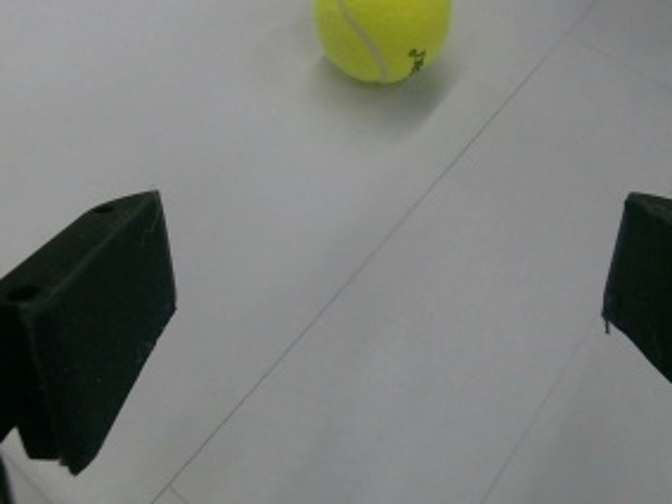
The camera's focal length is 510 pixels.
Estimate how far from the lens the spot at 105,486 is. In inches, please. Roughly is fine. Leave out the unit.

7

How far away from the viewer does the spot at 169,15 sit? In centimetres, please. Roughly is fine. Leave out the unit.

30

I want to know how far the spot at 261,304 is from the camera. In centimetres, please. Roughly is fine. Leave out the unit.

21

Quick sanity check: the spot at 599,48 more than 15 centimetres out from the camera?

Yes.

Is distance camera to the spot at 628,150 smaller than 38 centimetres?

Yes.

